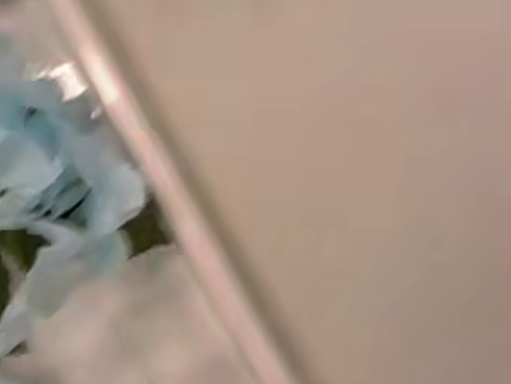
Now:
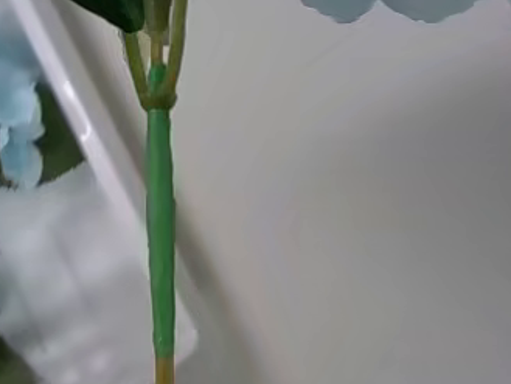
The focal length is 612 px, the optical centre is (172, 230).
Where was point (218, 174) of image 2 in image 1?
[308, 262]
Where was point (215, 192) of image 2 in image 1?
[305, 280]
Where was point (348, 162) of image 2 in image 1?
[443, 250]
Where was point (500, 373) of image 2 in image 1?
out of view
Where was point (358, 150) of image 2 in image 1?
[452, 238]
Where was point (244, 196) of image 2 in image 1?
[337, 284]
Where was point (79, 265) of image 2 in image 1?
[149, 364]
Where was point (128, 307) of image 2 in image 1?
out of view
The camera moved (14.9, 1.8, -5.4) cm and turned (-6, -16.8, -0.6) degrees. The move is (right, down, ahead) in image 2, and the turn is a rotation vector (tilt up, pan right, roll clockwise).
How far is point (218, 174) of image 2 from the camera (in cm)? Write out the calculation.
Same point in image 1: (308, 262)
Lens distortion: small
Without the rotation = (308, 262) rotated by (6, 16.8, 0.6) degrees = (516, 200)
Disparity in x = 516 - 218 = 298 px
Pixels from centre = 516 - 172 = 344 px
Depth = (focal length · move right - pixels from centre · move ahead) / disparity = (612 · 14.9 - 344 · (-5.4)) / 298 = (9118.8 - (-1857.6)) / 298 = 10976.4 / 298 = 36.8 cm
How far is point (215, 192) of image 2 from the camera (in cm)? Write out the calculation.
Same point in image 1: (305, 280)
Lens distortion: small
Without the rotation = (305, 280) rotated by (6, 16.8, 0.6) degrees = (511, 220)
Disparity in x = 511 - 215 = 296 px
Pixels from centre = 511 - 172 = 339 px
Depth = (focal length · move right - pixels from centre · move ahead) / disparity = (612 · 14.9 - 339 · (-5.4)) / 296 = (9118.8 - (-1830.6)) / 296 = 10949.4 / 296 = 37.0 cm
